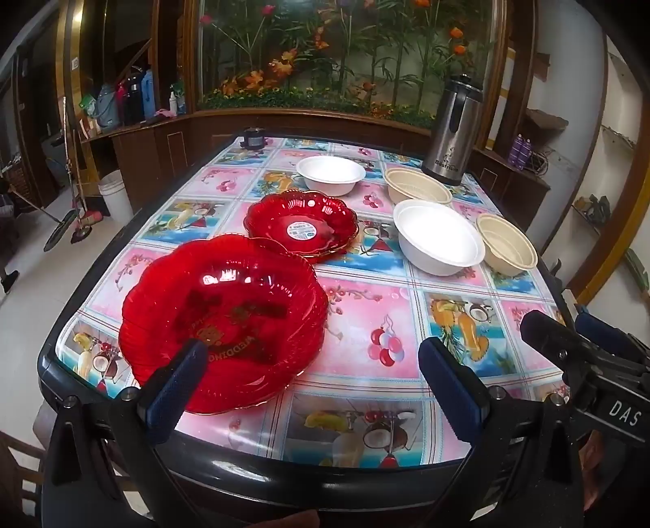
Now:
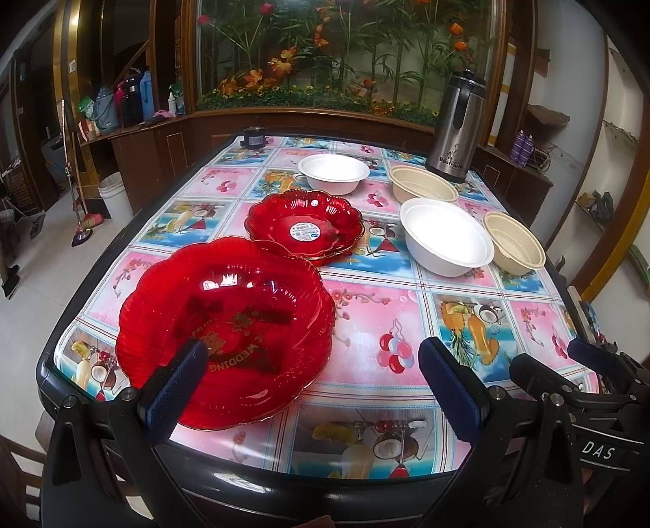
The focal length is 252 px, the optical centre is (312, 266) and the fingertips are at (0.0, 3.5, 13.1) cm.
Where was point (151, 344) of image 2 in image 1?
[152, 335]
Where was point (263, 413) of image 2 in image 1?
[258, 398]
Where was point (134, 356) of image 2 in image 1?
[135, 346]
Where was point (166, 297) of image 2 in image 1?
[167, 290]
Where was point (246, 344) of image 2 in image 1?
[244, 336]
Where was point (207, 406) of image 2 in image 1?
[206, 393]
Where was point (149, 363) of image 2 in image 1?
[150, 352]
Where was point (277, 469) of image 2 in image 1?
[271, 456]
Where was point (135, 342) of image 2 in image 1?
[136, 333]
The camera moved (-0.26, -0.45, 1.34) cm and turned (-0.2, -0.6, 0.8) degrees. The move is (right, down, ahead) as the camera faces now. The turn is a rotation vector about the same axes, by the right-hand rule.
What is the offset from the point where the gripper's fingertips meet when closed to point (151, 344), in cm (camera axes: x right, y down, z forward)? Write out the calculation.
In image 1: (152, 335)
Lens distortion: too large to triangulate
Estimated depth ≈ 20.4 cm
Right of the camera ≈ -16.1 cm
Down from the camera ≈ 7.7 cm
Offset = (right, down, depth) - fingertips = (-16.1, 7.7, 20.4) - (0.0, 3.5, 13.1) = (-16.1, 4.2, 7.3) cm
Would closing now pinch that exact spot? no
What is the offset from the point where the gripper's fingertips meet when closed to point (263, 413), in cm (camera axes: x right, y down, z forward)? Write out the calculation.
In image 1: (258, 398)
Lens distortion: too large to triangulate
Estimated depth ≈ 14.7 cm
Right of the camera ≈ -3.3 cm
Down from the camera ≈ 9.9 cm
Offset = (right, down, depth) - fingertips = (-3.3, 9.9, 14.7) - (0.0, 3.5, 13.1) = (-3.3, 6.4, 1.6) cm
Would closing now pinch that exact spot? no
